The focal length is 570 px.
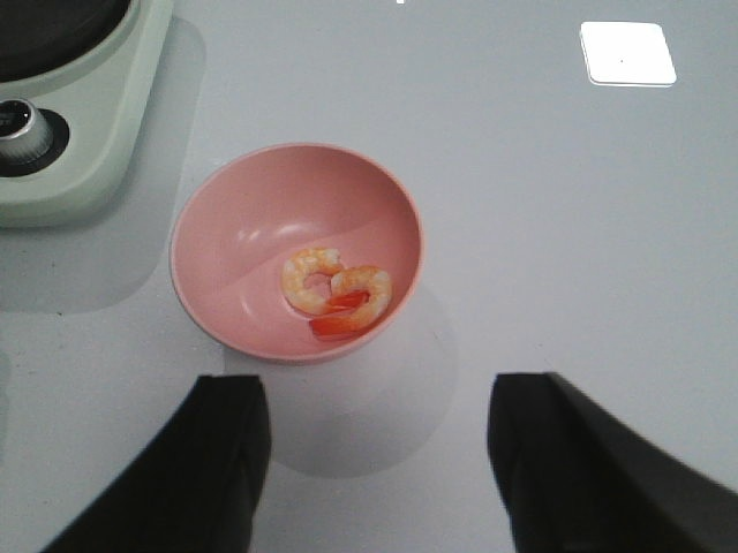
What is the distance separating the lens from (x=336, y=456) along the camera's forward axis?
1.016 feet

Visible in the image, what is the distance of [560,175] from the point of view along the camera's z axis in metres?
0.403

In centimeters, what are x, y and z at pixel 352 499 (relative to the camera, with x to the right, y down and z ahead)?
(-0.7, 12.4, 29.9)

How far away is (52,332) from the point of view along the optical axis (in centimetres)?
34.2

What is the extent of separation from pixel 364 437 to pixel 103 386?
15.2cm

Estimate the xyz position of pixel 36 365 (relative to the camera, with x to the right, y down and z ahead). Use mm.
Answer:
(-191, 59, 332)

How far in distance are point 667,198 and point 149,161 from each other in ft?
1.186

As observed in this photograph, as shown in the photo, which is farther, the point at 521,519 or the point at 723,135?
the point at 723,135

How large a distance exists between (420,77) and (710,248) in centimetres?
23.9

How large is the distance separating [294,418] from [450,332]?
0.105 meters

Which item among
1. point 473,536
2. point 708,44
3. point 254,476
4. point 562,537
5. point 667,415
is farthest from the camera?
point 708,44

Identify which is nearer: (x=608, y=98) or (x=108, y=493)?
(x=108, y=493)

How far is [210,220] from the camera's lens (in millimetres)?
325

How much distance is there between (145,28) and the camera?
385mm

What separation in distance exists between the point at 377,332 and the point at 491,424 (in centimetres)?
16.9

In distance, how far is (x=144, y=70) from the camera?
1.243 ft

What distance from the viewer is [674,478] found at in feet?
0.254

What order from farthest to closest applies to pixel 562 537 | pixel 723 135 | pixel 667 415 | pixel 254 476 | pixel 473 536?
pixel 723 135
pixel 667 415
pixel 473 536
pixel 254 476
pixel 562 537

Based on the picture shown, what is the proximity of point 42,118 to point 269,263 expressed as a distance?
0.152 metres

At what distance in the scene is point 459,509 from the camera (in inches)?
11.71

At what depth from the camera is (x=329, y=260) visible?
1.147 ft

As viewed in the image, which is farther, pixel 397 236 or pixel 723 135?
pixel 723 135

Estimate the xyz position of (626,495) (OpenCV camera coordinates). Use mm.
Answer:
(35, 31, 77)
